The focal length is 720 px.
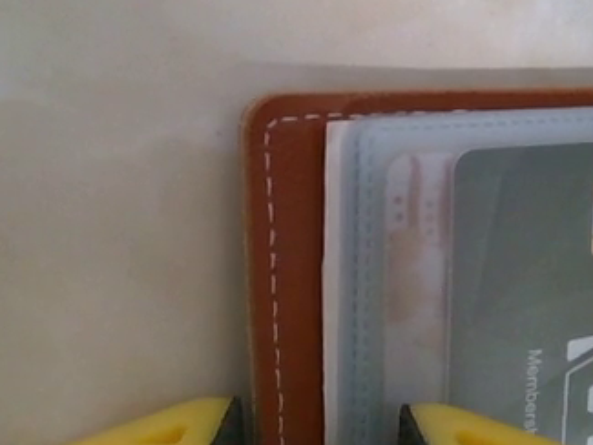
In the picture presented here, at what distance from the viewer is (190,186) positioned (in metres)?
0.09

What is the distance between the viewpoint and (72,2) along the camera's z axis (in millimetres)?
80

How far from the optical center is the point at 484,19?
0.318ft

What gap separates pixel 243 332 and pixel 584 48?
0.211 feet

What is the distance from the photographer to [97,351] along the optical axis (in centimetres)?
9.0

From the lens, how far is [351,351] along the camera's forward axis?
0.304 feet

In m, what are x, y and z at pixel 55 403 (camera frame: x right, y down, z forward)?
(-0.029, 0.022, 0.090)

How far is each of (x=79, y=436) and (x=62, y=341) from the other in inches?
0.50

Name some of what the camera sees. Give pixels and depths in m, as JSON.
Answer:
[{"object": "card holder", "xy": [289, 334], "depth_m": 0.090}]

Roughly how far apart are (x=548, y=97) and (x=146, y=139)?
0.06m

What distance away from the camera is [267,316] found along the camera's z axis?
9.0cm

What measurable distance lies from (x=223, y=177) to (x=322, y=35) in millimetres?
22

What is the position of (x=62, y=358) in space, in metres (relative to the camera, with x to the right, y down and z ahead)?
(-0.028, 0.016, 0.089)

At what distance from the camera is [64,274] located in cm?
8.7

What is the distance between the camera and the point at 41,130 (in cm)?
8.2
